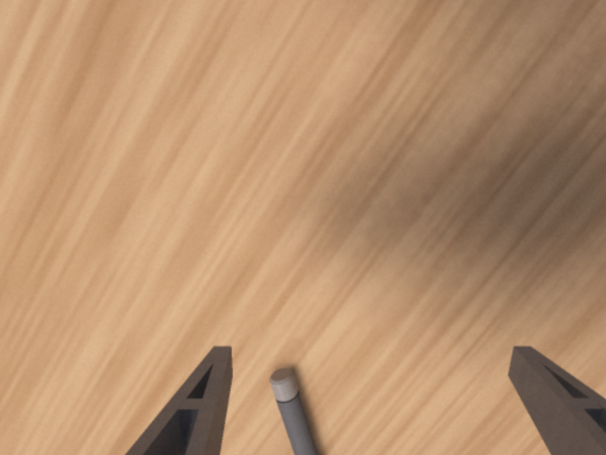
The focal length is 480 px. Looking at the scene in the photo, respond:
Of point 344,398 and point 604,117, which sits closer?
point 604,117

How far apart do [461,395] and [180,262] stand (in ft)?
0.413

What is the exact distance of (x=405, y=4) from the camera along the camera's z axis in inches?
5.89

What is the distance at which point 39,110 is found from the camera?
0.508ft

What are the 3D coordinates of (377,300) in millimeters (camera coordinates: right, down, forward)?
(28, 28, 182)

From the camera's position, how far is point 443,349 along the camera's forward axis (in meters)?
0.191

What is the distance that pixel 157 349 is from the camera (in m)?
0.185

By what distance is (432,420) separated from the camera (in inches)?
7.93

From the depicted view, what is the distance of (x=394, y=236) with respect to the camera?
0.174 metres

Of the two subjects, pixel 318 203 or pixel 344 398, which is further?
pixel 344 398

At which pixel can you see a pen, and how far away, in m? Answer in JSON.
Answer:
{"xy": [297, 425], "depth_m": 0.188}

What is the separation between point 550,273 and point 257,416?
0.419 feet

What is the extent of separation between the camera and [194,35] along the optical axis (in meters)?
0.150

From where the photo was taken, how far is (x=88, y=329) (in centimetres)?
18.1

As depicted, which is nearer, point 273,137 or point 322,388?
point 273,137

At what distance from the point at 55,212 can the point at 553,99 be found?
173 millimetres

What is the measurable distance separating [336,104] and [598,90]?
8.8cm

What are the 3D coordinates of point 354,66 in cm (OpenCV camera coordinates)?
(1.7, -5.2, 15.5)
